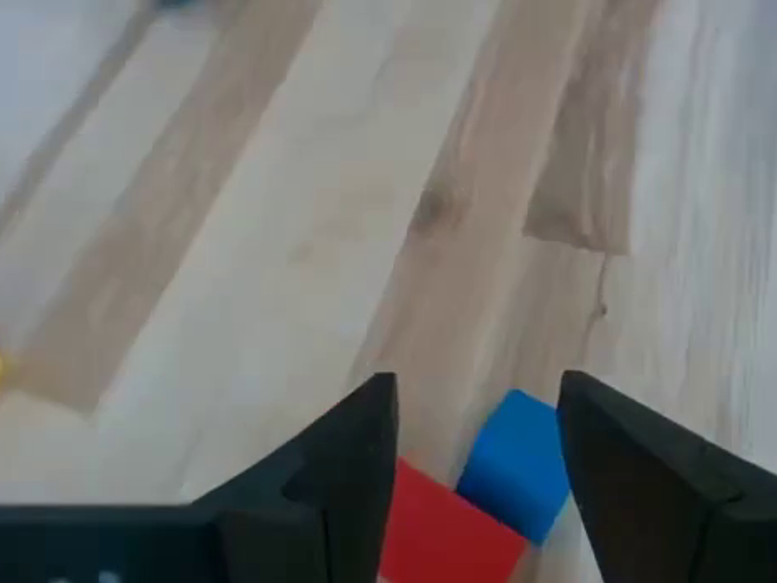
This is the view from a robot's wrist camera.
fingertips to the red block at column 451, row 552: 6.5 cm
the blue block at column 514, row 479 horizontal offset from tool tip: Right by 1.4 cm
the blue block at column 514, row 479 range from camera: 15.9 cm
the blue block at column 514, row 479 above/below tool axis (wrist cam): Down by 4.8 cm
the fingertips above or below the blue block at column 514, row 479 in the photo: Above
